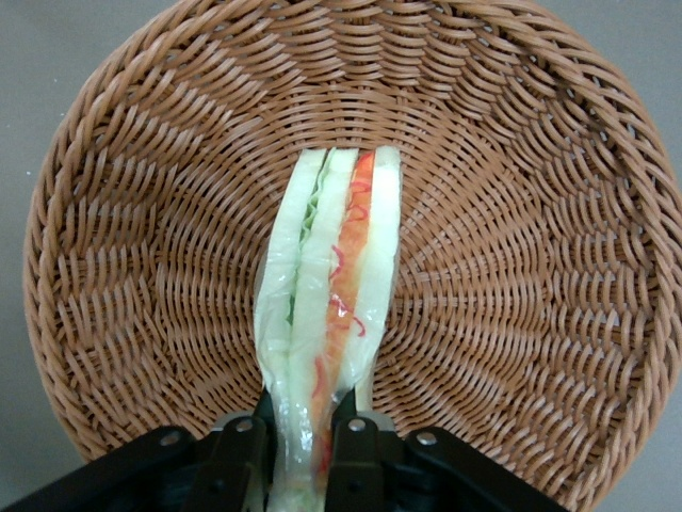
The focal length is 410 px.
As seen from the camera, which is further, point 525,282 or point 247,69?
point 525,282

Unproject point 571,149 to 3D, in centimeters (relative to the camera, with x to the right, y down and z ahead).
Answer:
(10.1, -4.9, 18.2)

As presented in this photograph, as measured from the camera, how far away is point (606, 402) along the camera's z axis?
0.632 ft

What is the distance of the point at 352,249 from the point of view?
159mm

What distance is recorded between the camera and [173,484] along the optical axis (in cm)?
10.4

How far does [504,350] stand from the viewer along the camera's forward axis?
22.3cm

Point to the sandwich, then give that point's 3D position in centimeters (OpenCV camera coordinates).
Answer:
[328,309], at (-0.5, 1.7, 14.7)

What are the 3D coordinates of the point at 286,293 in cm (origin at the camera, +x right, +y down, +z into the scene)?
(-2.1, 1.2, 15.0)

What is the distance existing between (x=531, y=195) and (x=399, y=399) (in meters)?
0.131

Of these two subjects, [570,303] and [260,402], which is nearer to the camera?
[260,402]

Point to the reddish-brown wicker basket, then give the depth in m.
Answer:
(140, 268), 0.224 m

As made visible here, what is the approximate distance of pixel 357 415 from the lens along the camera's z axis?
0.126 m

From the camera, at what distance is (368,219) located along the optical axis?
0.166 metres

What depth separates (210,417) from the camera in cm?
23.8

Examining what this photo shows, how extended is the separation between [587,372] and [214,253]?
0.656 ft

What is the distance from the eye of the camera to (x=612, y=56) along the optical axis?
0.697 feet

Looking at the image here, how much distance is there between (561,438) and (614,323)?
0.207 feet

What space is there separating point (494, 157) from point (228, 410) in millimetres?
201

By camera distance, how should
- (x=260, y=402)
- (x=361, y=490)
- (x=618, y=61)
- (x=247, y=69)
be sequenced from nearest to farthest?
(x=361, y=490), (x=260, y=402), (x=247, y=69), (x=618, y=61)
